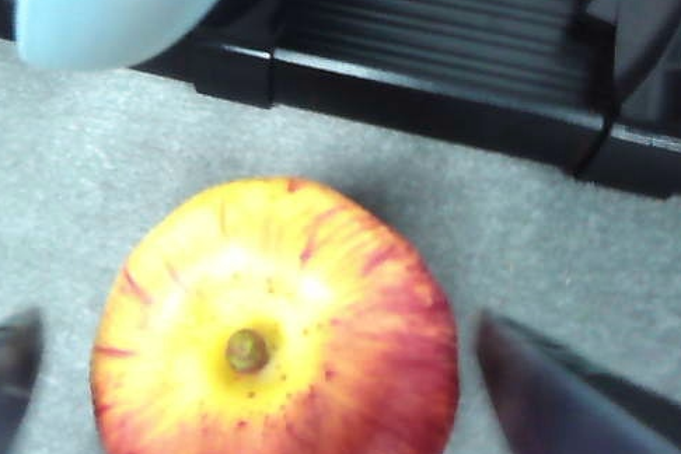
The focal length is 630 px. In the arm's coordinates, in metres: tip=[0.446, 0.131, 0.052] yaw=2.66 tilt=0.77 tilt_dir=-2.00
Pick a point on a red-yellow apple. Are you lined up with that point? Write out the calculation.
Red-yellow apple: at (273, 349)
Going straight down, the gripper lands at: (262, 323)
Error right in the image ≈ 0.003 m
Error up in the image ≈ -0.010 m
Image right, in the arm's axes = (cos(yaw), sin(yaw)) = (cos(2.66), sin(2.66)) = (-0.886, 0.463)
Image up, in the arm's axes = (-sin(yaw), cos(yaw)) = (-0.463, -0.886)
Move = error right × image right + error up × image up = 0.003 × (-0.886, 0.463) + (-0.010) × (-0.463, -0.886) = (0.002, 0.010) m
Goal = tip + move = (0.446, 0.131) + (0.002, 0.010) = (0.448, 0.141) m
Length of the move = √(0.002² + 0.010²) = 0.010 m
Lined up (within 0.02 m)? 0.010 < 0.02, so yes
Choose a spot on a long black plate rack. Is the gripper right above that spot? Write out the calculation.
Long black plate rack: at (435, 21)
Going straight down, the gripper lands at: (262, 323)
Error right in the image ≈ 0.048 m
Error up in the image ≈ 0.095 m
Image right, in the arm's axes = (cos(yaw), sin(yaw)) = (cos(2.66), sin(2.66)) = (-0.886, 0.463)
Image up, in the arm's axes = (-sin(yaw), cos(yaw)) = (-0.463, -0.886)
Move = error right × image right + error up × image up = 0.048 × (-0.886, 0.463) + 0.095 × (-0.463, -0.886) = (-0.087, -0.062) m
Goal = tip + move = (0.446, 0.131) + (-0.087, -0.062) = (0.359, 0.069) m
Length of the move = √((-0.087)² + (-0.062)²) = 0.107 m
Lined up (within 0.02 m)? 0.107 ≥ 0.02, so no
